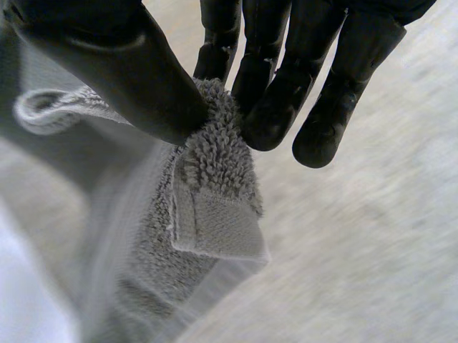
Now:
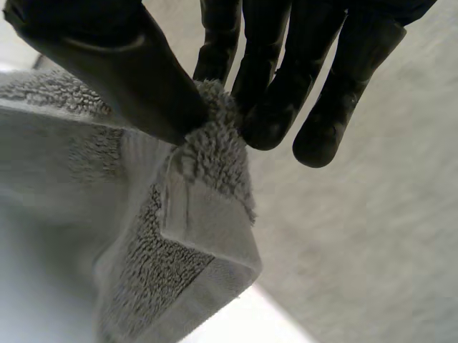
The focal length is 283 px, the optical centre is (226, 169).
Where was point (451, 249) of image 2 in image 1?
out of view
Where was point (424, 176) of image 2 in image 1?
[402, 330]
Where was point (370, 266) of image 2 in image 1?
out of view
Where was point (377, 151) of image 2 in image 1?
[347, 292]
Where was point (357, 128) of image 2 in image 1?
[324, 262]
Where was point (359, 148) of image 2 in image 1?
[327, 287]
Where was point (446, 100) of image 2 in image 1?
[415, 242]
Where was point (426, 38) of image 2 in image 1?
[389, 175]
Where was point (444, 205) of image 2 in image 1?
out of view
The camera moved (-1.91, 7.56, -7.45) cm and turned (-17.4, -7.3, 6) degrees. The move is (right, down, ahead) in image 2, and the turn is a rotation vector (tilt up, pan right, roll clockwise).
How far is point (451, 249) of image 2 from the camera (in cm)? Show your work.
Same point in image 1: out of view, so can't triangulate
Estimated depth ≈ 53.7 cm
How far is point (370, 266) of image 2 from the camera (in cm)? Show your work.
Same point in image 1: out of view, so can't triangulate
Estimated depth ≈ 58.8 cm
